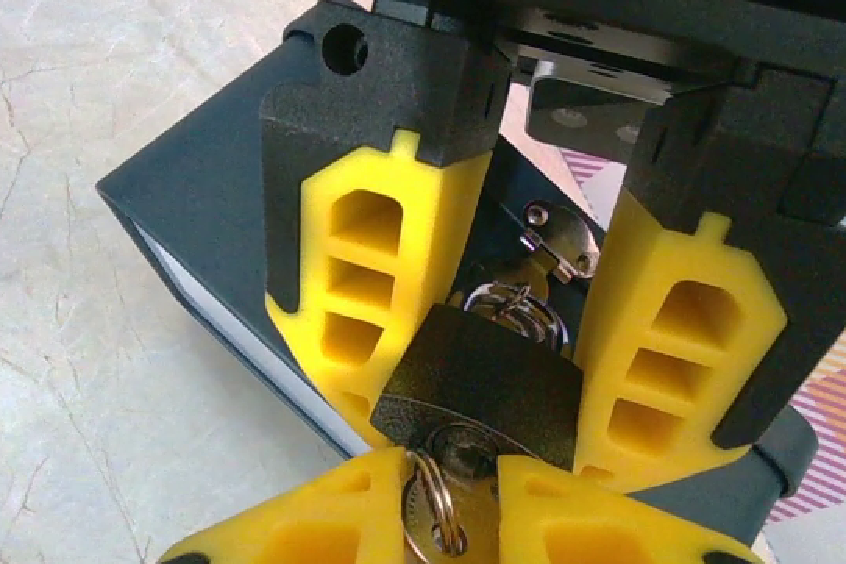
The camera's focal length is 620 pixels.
Query: If the hand sits mid-frame, which side of it, left or right, has less room to spare because of the dark tin at column 209, row 217?
Result: left
Query: Counting pixel rows from the top of the image, which of the small silvery key at column 459, row 530 or the dark padlock at column 483, row 374 has the lower row index?
Result: the dark padlock
Query: Of the two sideways gaps around the dark tin at column 209, row 217, is the gap to the left border the smaller one?
Result: yes
